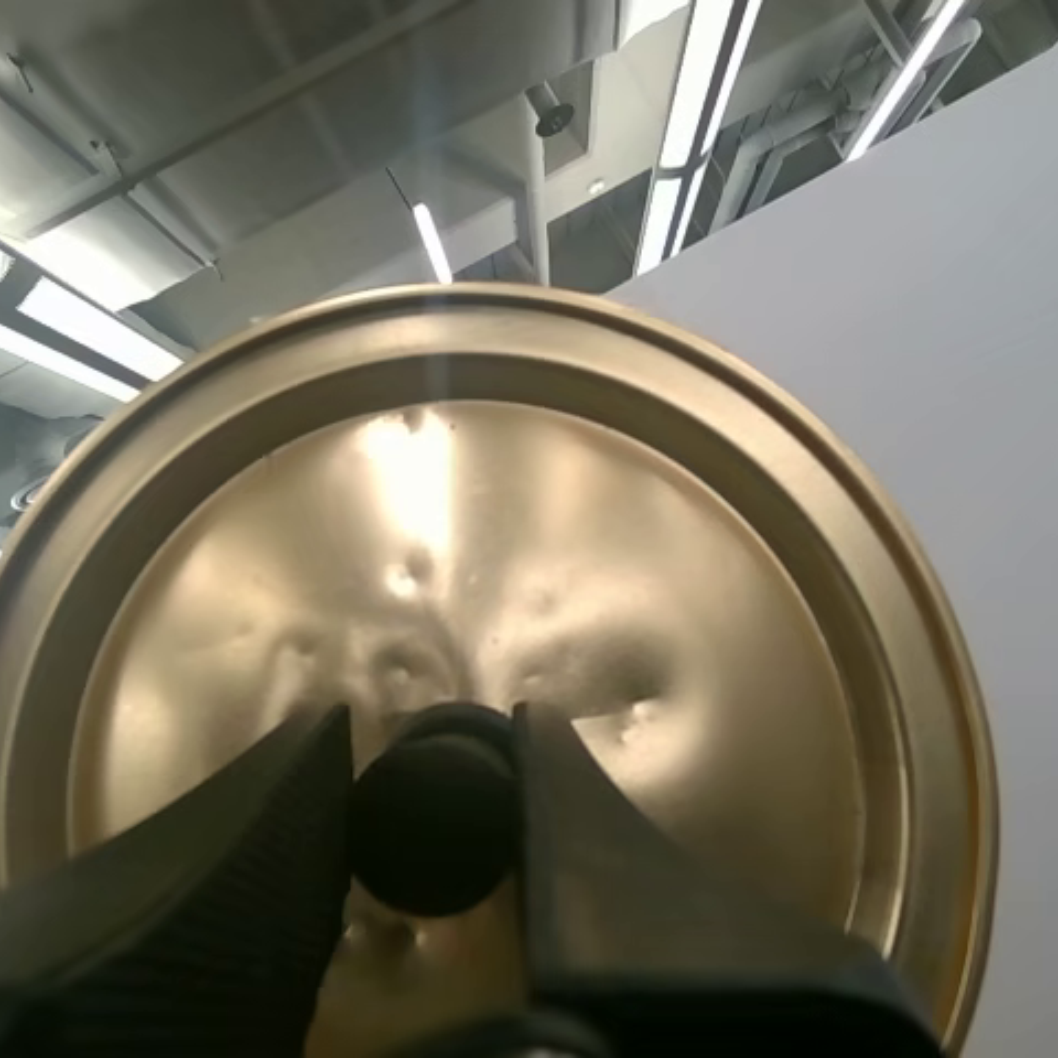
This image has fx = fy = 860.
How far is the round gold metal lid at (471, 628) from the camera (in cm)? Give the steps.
Physical span ≈ 16.1 cm
Edges: (3, 563), (978, 700)
Apparent span = √((978 - 3)² + (700 - 563)²) = 985 px
Depth = focal length × physical span / apparent span = 860 × 16.1 / 985 = 14.1 cm
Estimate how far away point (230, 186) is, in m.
2.08
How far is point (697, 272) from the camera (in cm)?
39.8
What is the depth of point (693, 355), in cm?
14.4
